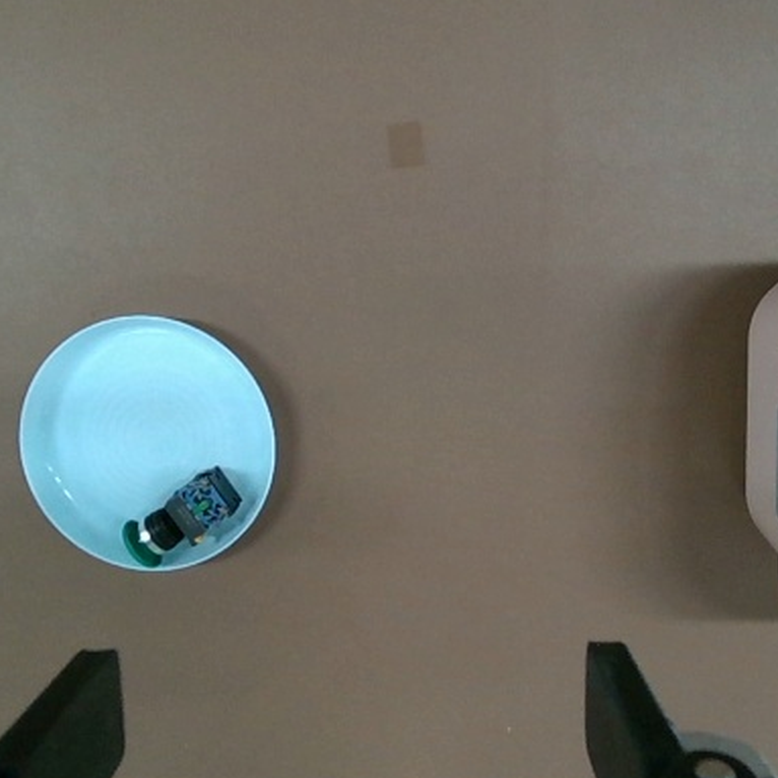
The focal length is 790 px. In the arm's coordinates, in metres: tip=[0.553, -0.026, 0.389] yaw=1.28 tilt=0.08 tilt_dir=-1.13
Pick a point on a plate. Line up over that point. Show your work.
Plate: at (143, 403)
Where the gripper would land: (426, 371)
Error right in the picture ≈ -0.206 m
Error up in the picture ≈ -0.021 m
Picture right, in the arm's axes = (cos(yaw), sin(yaw)) = (cos(1.28), sin(1.28)) = (0.287, 0.958)
Picture up, in the arm's axes = (-sin(yaw), cos(yaw)) = (-0.958, 0.287)
Move = error right × picture right + error up × picture up = -0.206 × (0.287, 0.958) + (-0.021) × (-0.958, 0.287) = (-0.039, -0.203) m
Goal = tip + move = (0.553, -0.026) + (-0.039, -0.203) = (0.514, -0.229) m
Length of the move = √((-0.039)² + (-0.203)²) = 0.207 m
Lined up before moving (within 0.02 m)? 0.207 ≥ 0.02, so no
